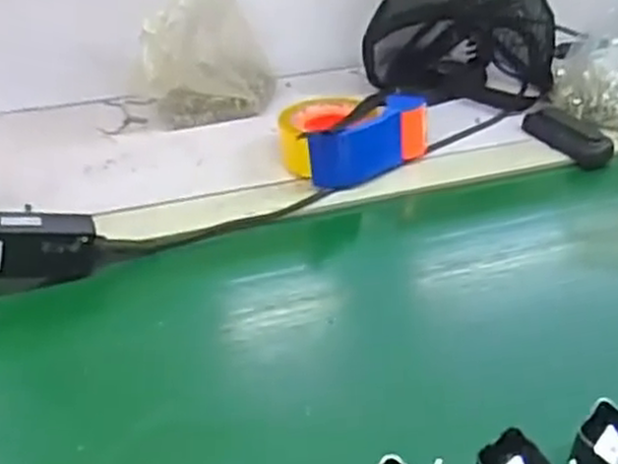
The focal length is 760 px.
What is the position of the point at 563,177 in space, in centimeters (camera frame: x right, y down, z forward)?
(28.9, -6.2, 83.4)

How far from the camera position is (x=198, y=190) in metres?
0.80

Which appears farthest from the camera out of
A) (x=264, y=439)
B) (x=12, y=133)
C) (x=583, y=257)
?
(x=12, y=133)

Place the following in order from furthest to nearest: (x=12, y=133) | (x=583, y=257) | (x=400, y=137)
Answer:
(x=12, y=133), (x=400, y=137), (x=583, y=257)

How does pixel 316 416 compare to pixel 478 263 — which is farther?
pixel 478 263

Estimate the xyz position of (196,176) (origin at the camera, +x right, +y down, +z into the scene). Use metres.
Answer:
(-0.117, -0.058, 0.819)

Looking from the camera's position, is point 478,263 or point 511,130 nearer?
point 478,263

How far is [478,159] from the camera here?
0.87 m

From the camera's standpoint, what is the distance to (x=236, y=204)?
0.76 meters

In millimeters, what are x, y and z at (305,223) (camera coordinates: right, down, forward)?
(-3, -9, 788)

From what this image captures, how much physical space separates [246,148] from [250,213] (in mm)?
128

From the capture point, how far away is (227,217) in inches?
29.68

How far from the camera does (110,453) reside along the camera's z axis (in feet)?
1.82

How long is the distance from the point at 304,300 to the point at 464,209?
24.5 cm

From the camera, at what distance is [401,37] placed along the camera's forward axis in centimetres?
94.2

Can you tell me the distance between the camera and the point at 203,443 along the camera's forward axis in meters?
0.56

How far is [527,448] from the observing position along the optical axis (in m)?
0.52

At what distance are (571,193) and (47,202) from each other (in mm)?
554

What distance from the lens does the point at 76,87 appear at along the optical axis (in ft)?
3.83

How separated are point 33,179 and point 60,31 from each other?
0.38 m

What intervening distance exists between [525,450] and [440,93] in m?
0.55

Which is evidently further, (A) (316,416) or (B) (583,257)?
(B) (583,257)
